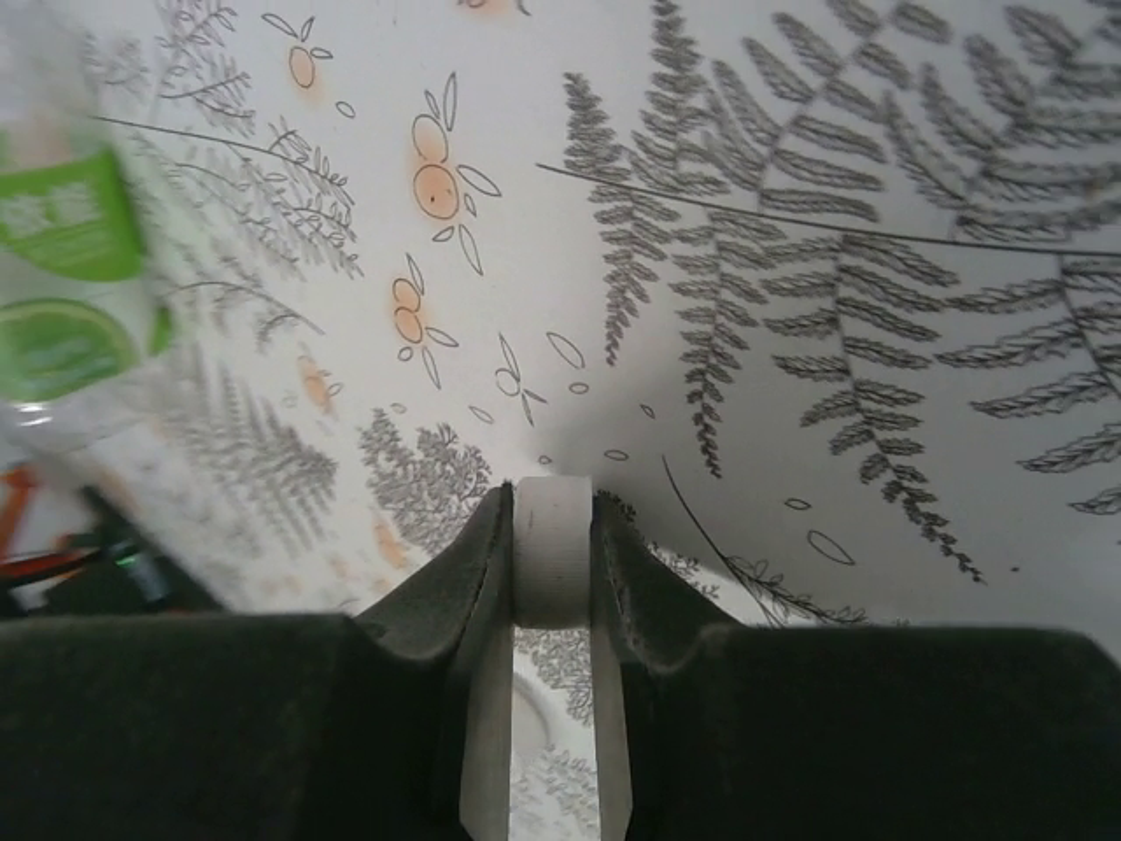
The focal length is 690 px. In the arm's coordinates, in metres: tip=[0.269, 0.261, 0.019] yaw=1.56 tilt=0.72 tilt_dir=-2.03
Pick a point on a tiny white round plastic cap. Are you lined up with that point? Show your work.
Tiny white round plastic cap: pixel (554, 535)
Going straight down, the gripper lands at: (573, 491)
Error right in the image ≈ 0.010 m (measured parallel to the ground, though from here the point appears left of the landing spot)
Error up in the image ≈ 0.007 m (measured parallel to the ground, though from here the point appears below the landing spot)
Image right, in the arm's axes = (cos(yaw), sin(yaw)) = (cos(1.56), sin(1.56)) = (0.011, 1.000)
Image up, in the arm's axes = (-sin(yaw), cos(yaw)) = (-1.000, 0.011)
Move = error right · image right + error up · image up = 0.010 · (0.011, 1.000) + 0.007 · (-1.000, 0.011) = (-0.007, 0.010) m
Target = tip + move = (0.269, 0.261) + (-0.007, 0.010) = (0.262, 0.271) m
Length of the move = √((-0.007)² + 0.010²) = 0.012 m
Lined up (within 0.02 m)? 0.012 < 0.02, so yes
